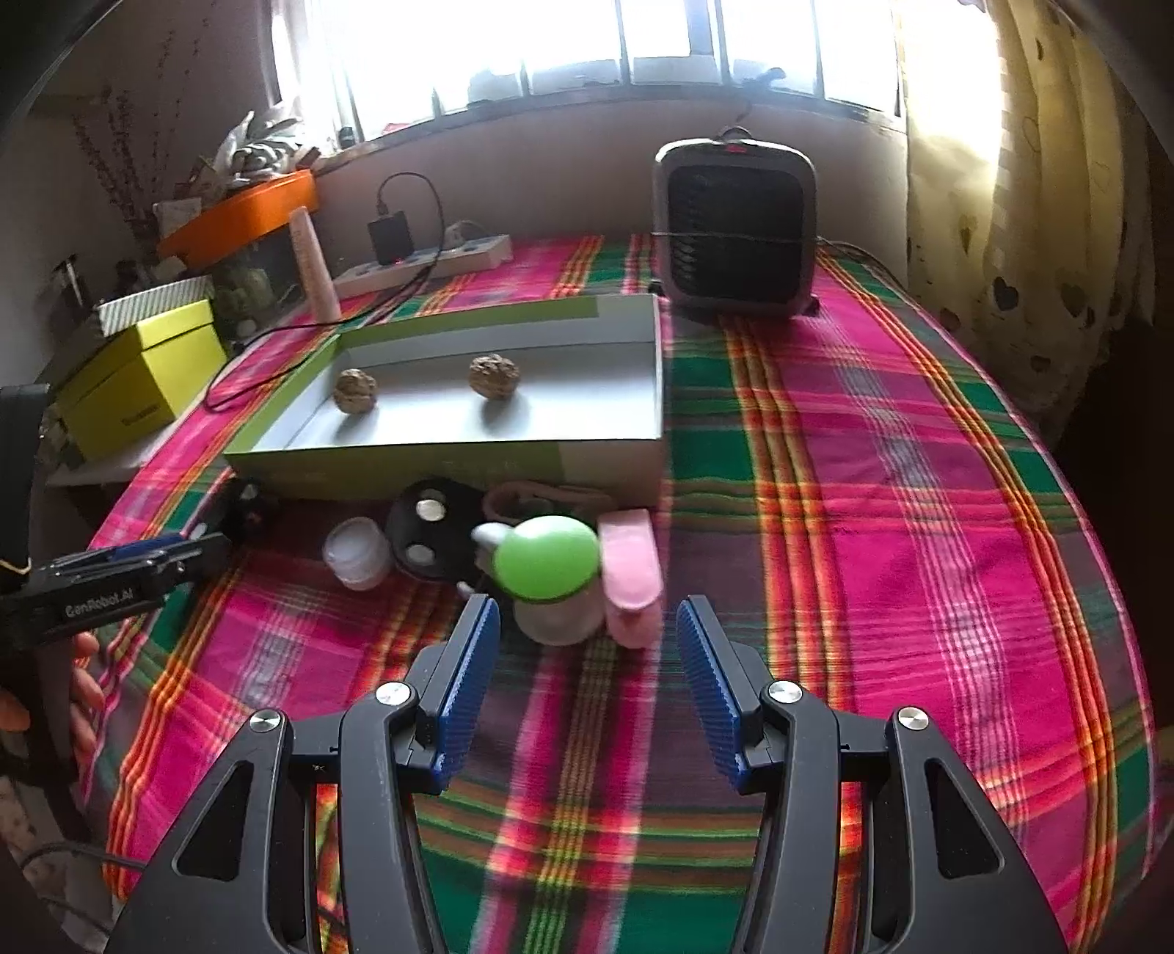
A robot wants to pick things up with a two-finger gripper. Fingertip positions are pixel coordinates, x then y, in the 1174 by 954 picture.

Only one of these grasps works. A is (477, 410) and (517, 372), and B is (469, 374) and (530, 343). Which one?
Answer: A

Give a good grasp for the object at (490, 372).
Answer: [[462, 387], [535, 398]]

